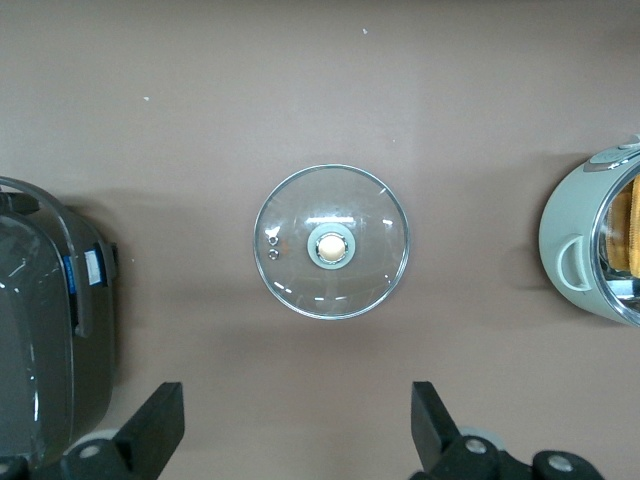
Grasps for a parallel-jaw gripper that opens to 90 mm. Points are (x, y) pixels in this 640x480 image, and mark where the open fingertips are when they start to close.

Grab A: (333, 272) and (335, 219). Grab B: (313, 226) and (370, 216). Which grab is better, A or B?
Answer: A

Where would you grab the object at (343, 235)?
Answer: [[302, 254], [360, 236]]

